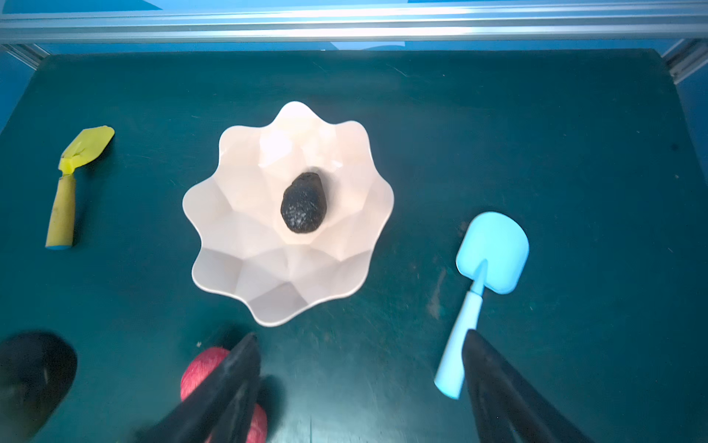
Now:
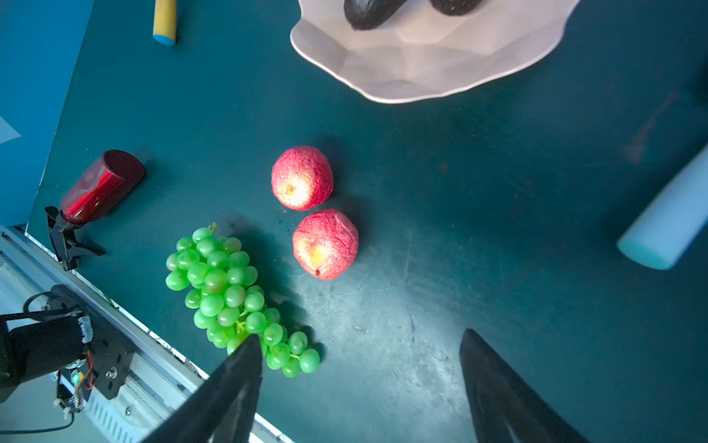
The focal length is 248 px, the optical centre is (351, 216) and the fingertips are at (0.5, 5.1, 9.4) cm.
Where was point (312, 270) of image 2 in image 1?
out of view
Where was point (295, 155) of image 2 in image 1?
[202, 368]
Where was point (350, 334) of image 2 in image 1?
out of view
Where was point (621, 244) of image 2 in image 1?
[436, 381]
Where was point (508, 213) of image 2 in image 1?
[374, 367]
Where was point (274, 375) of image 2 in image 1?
out of view
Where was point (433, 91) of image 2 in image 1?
[304, 302]
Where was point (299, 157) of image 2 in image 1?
[205, 369]
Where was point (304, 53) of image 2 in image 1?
[204, 288]
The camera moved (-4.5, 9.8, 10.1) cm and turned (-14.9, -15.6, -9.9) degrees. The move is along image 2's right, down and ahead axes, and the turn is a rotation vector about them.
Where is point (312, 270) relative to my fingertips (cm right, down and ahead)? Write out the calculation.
Match in image 1: out of view, so can't triangulate
Estimated depth ≈ 21.2 cm
Right of the camera ≈ -3.3 cm
Down from the camera ≈ 4.3 cm
Offset = (right, down, depth) − fingertips = (-3.3, 4.3, 21.2) − (0.5, 5.1, 9.4) = (-3.8, -0.8, 11.8) cm
Would closing now pinch that exact spot? no
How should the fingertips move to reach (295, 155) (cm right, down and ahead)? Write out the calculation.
Match in image 1: (202, 368)
Lens distortion: small, but non-square pixels can throw off triangulation
Estimated depth ≈ 22.2 cm
Right of the camera ≈ -5.0 cm
Down from the camera ≈ -5.1 cm
Offset = (right, down, depth) − fingertips = (-5.0, -5.1, 22.2) − (0.5, 5.1, 9.4) = (-5.5, -10.2, 12.8) cm
Would closing now pinch that exact spot? no
